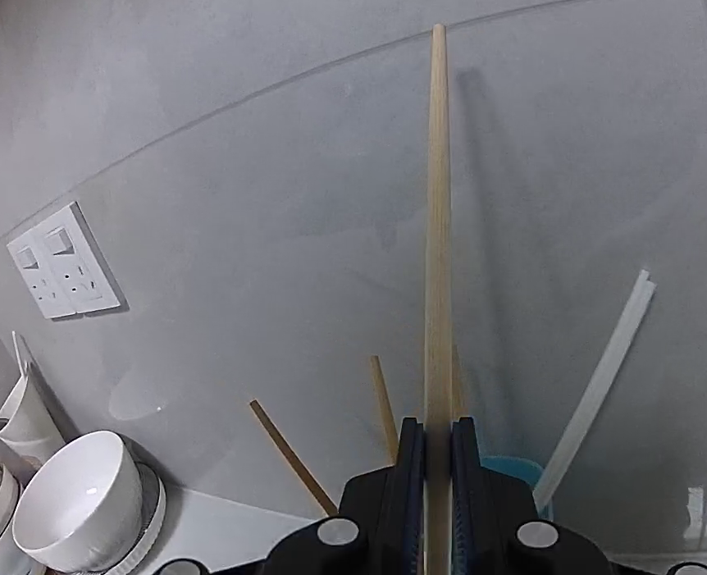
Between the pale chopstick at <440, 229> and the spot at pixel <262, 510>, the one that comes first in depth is the pale chopstick at <440, 229>.
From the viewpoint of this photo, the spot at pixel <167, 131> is 248 mm away.
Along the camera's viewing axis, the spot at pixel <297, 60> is 196 mm out.
